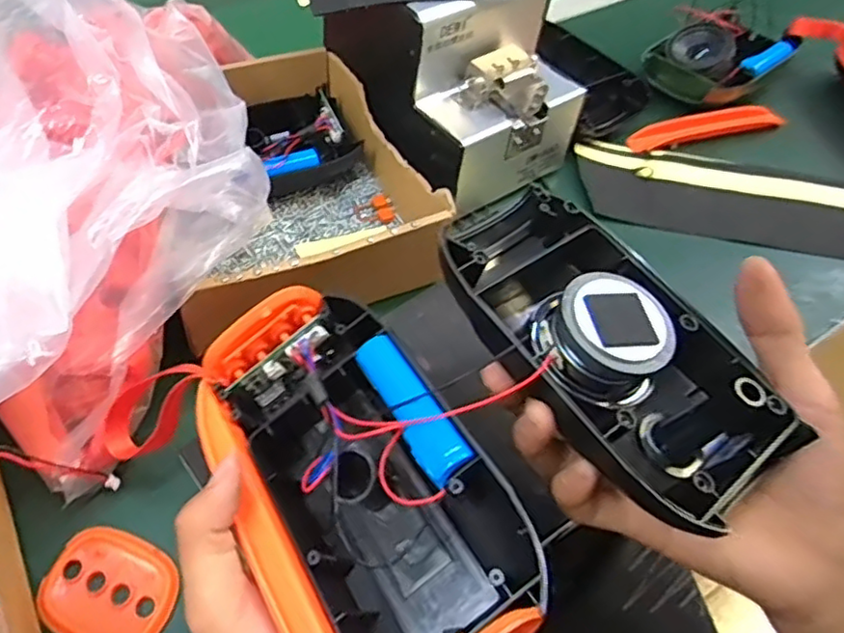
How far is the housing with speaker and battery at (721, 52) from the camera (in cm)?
60.8
